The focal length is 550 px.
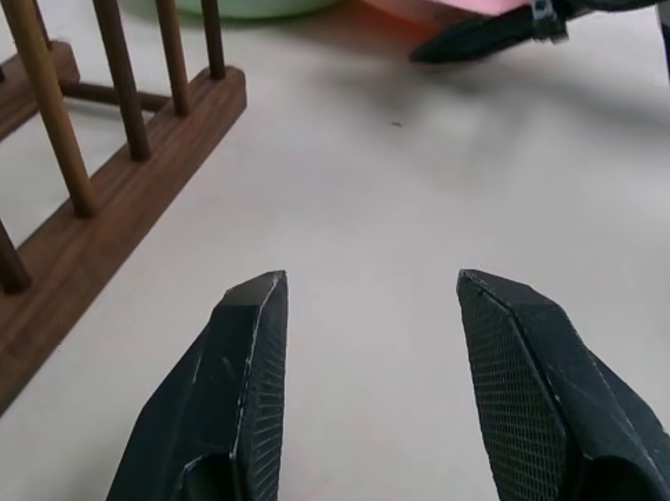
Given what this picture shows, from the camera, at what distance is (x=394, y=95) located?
0.997 feet

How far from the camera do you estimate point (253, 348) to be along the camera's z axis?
74mm

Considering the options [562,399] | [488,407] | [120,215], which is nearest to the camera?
[562,399]

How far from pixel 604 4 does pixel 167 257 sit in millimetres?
220

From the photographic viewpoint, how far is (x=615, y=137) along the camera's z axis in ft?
0.916

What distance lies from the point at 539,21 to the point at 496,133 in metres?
0.059

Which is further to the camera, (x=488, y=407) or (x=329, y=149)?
(x=329, y=149)

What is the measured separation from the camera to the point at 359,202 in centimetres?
23.7

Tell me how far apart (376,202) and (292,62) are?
5.47 inches

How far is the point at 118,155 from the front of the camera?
0.227 meters

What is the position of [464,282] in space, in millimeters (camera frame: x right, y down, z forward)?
(25, 6, 105)

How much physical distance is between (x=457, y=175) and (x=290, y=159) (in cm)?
7.9

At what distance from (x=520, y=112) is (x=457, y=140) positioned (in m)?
0.047

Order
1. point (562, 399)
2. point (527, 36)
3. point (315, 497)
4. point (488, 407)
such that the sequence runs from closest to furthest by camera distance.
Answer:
point (562, 399), point (488, 407), point (315, 497), point (527, 36)

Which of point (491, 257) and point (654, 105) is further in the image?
point (654, 105)

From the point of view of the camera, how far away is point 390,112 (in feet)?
0.958

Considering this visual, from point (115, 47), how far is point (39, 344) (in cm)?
10.7

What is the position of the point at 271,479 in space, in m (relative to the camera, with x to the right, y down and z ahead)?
(-0.009, 0.033, 0.079)

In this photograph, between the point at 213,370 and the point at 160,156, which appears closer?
the point at 213,370

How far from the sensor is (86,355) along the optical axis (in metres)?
0.175

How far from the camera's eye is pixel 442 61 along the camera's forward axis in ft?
1.080

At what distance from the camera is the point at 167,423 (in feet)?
0.216

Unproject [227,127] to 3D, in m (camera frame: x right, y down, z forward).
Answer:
(-0.054, -0.062, 0.273)
